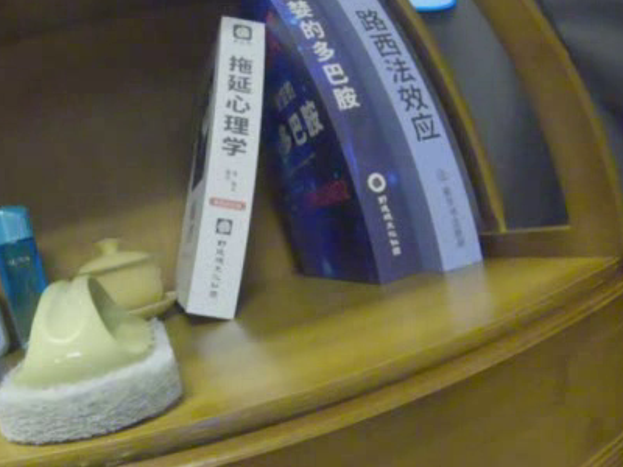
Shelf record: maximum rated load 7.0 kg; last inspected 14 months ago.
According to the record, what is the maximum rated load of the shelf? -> 7.0 kg
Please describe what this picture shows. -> A curved wooden shelf holds several upright books with Chinese titles, along with a pale yellow-green handled brush, a small lidded vessel and a blue container at the left.
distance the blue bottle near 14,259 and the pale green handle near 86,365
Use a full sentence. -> The pale green handle near 86,365 lies at a distance from the blue bottle near 14,259 of about 263 millimeters.
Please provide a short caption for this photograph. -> Books and a brush on a wooden shelf
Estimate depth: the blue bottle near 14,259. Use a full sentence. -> The estimated depth of the blue bottle near 14,259 from the camera is 359 millimeters.
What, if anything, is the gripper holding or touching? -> No gripper contact is visible.
